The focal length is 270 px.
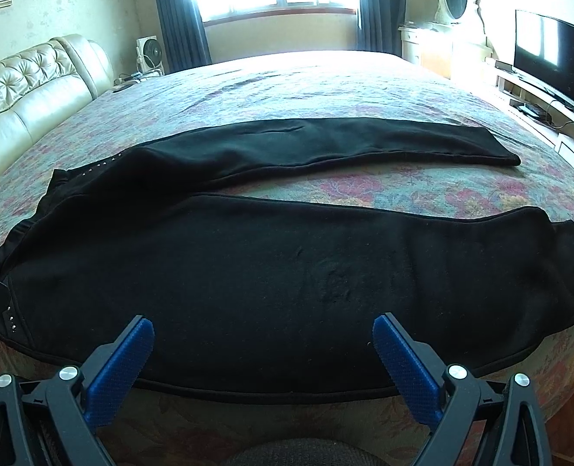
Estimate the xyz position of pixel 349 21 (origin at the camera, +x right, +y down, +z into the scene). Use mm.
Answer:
(798, -2475, 2324)

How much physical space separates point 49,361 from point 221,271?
7.48 inches

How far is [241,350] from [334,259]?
0.103 m

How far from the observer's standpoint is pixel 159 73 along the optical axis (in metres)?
1.855

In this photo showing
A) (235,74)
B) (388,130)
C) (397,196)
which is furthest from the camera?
(235,74)

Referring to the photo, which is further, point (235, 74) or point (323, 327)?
point (235, 74)

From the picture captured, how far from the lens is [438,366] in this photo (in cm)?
7.0

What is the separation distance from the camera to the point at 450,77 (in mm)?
1636

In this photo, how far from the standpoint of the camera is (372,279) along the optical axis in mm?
195

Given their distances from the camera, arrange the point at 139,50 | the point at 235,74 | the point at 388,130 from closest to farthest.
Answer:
the point at 388,130, the point at 235,74, the point at 139,50

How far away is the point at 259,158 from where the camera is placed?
0.332 meters

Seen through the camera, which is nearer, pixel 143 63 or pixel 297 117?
pixel 297 117

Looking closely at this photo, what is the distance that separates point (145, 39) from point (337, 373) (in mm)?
3079

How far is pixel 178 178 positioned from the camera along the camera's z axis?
0.301 m

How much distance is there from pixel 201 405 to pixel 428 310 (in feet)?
0.585

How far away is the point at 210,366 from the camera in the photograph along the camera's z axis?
0.512ft

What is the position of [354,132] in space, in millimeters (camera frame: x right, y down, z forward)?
(107, -156, 386)

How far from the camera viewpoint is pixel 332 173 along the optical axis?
0.316 m

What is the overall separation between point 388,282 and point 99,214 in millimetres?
336

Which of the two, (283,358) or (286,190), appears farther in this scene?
(286,190)

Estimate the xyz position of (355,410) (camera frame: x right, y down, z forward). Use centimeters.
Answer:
(4.9, 11.8, 14.5)

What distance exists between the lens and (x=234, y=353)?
162 millimetres

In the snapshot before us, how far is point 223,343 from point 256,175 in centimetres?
20.6
